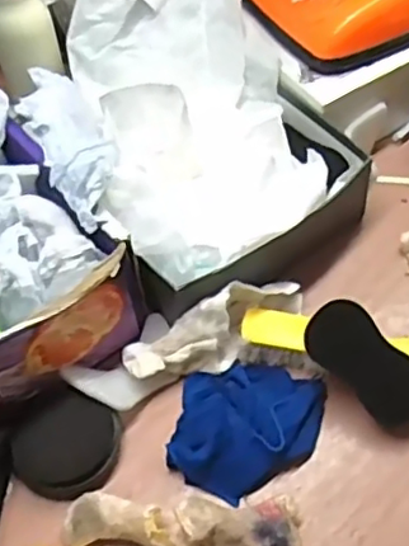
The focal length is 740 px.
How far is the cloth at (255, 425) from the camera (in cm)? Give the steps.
Edges: (166, 444), (316, 444)
Physical span ≈ 13.5 cm
Span in the image = 316 - 166 = 150 px
Depth = focal length × physical span / span in the image = 740 × 13.5 / 150 = 66.6 cm
